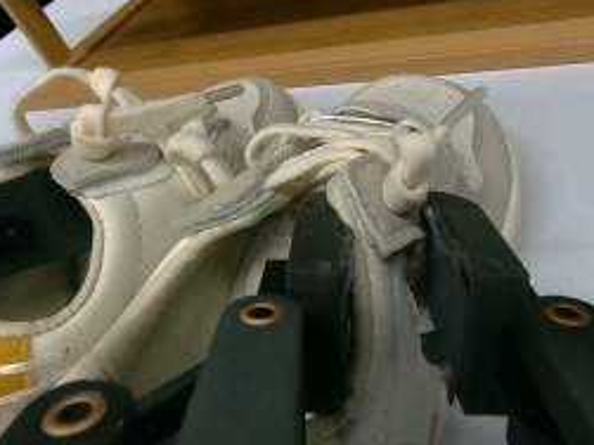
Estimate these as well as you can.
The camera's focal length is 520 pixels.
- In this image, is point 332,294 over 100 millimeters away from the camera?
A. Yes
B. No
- B
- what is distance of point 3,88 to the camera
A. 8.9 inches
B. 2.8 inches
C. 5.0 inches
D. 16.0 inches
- D
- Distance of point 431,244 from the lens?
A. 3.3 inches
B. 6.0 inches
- A
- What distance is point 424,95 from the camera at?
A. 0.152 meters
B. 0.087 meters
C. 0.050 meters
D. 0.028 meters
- A
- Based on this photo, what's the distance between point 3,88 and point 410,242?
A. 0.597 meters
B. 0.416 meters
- B
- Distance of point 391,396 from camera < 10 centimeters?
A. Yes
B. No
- A
